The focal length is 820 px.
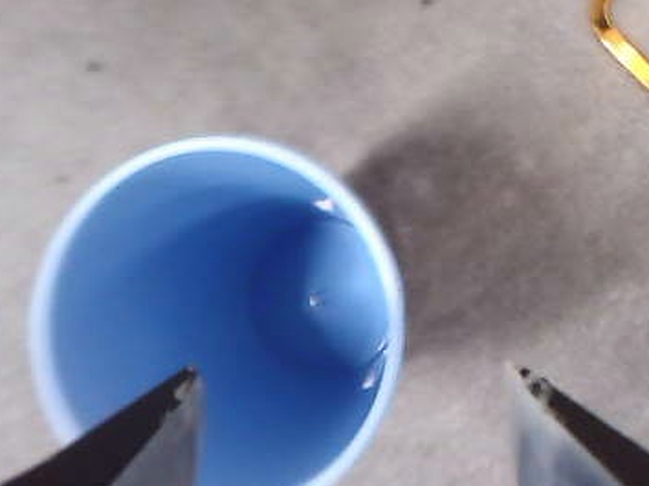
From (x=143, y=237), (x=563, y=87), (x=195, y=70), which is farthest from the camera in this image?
(x=195, y=70)

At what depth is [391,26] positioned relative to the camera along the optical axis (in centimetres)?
27.9

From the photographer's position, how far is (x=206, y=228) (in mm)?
242

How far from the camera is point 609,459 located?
0.328 feet

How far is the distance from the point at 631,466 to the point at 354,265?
18.6cm

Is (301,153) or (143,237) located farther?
(301,153)

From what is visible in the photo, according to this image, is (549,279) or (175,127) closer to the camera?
(549,279)

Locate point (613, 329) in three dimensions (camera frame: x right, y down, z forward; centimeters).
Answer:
(9.3, 2.8, 26.4)

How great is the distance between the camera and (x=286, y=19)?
287 mm

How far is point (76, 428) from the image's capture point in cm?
19.0

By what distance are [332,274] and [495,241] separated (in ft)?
0.185

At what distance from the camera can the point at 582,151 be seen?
0.266 meters

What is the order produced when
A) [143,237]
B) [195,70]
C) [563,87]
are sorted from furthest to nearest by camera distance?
[195,70]
[563,87]
[143,237]

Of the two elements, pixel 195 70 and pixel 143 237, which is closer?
pixel 143 237

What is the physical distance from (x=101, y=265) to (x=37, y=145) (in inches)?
4.73

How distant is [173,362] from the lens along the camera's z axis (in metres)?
0.235

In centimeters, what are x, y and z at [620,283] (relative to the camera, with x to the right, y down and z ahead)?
(9.6, 1.3, 26.3)

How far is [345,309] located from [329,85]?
7.7 cm

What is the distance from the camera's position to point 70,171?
304 mm

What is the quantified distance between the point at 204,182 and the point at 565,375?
0.136 meters

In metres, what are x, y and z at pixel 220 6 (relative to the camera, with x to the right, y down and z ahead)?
(-0.036, -0.083, 0.292)

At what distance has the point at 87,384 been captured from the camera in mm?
198
